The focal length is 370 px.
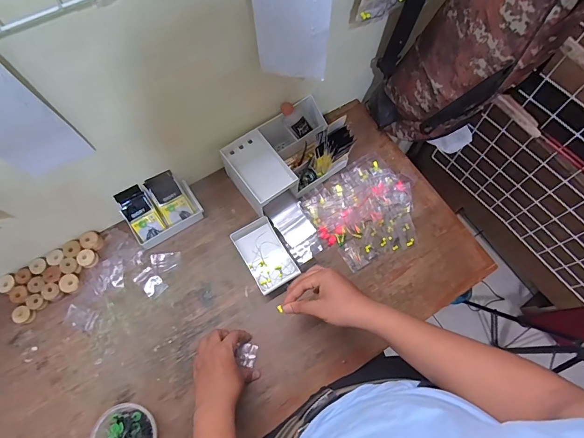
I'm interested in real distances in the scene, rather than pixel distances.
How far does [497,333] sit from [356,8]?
4.153 ft

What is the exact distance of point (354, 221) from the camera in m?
0.758

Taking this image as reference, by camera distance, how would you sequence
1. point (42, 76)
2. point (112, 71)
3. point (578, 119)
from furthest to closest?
point (578, 119) → point (112, 71) → point (42, 76)

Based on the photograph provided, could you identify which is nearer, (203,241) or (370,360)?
(370,360)

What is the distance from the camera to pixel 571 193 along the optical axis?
0.827 meters

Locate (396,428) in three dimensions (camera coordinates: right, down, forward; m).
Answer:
(0.097, 0.195, 0.339)

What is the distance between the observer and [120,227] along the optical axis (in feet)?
2.476

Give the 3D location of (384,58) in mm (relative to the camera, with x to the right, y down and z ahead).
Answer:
(187, -327, 745)

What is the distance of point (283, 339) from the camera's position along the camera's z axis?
2.273 ft

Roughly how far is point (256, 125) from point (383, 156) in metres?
0.295

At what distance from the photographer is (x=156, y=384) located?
0.655 metres

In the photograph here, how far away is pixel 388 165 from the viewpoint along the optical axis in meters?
0.816

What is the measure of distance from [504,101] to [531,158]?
0.169m

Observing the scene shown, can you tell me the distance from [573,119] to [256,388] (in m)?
0.802

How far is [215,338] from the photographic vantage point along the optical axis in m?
0.637

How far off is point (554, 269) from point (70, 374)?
118.1cm

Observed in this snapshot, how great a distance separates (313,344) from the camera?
689mm

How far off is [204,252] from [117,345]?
0.752 feet

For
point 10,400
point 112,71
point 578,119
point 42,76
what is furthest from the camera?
point 578,119

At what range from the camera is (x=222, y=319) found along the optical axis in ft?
2.314

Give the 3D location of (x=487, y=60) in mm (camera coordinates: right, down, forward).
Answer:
(285, -231, 533)

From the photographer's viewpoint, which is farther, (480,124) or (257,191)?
(480,124)
